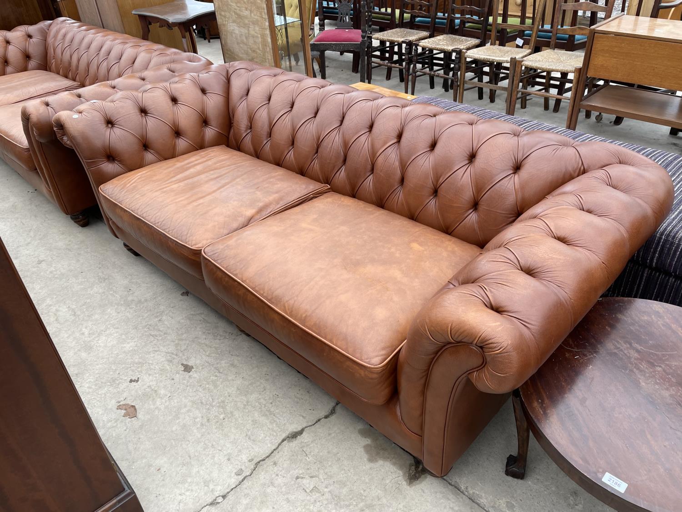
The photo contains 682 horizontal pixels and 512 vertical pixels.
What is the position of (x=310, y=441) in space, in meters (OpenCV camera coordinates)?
(-0.09, 0.58, 1.48)

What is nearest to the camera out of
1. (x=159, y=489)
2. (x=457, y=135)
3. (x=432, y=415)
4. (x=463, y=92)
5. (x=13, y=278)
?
(x=13, y=278)

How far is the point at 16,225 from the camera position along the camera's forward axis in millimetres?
2721

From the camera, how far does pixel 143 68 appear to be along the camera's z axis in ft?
9.54

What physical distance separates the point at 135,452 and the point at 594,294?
54.8 inches

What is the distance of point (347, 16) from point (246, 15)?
184 centimetres

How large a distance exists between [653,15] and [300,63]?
7.84 ft

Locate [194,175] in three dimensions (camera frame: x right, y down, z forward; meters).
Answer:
(-0.65, -0.36, 2.11)

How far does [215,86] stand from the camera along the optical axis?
2.39 meters

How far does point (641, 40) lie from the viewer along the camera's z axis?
8.84ft

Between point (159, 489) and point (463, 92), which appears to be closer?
point (159, 489)

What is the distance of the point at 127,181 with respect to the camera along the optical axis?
6.91ft

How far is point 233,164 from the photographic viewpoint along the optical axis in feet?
7.17

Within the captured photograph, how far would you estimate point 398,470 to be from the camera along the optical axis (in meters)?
1.38

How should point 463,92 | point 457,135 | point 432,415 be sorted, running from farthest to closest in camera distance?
point 463,92 > point 457,135 > point 432,415

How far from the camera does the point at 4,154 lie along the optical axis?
298 cm

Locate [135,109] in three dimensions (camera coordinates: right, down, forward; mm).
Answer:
(-964, -686, 2215)

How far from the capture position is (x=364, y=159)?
1.88 metres

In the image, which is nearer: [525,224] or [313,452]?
[525,224]

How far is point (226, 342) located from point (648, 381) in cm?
141

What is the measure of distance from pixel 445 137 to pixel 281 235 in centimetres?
68

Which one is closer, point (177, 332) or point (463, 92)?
point (177, 332)

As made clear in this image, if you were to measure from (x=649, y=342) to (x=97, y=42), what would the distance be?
12.1 feet
